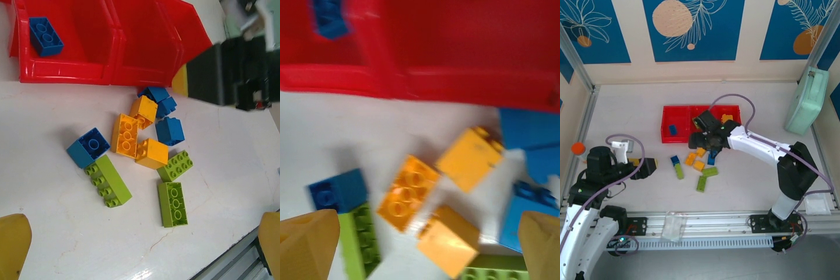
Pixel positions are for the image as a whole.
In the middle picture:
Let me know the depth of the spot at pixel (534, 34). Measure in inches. 6.4 inches
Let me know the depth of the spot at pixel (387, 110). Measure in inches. 8.5 inches
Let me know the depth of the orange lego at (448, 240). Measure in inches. 6.8 inches
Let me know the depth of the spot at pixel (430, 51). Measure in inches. 7.4 inches
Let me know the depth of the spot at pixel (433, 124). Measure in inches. 8.0 inches
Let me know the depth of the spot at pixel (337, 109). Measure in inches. 9.3 inches
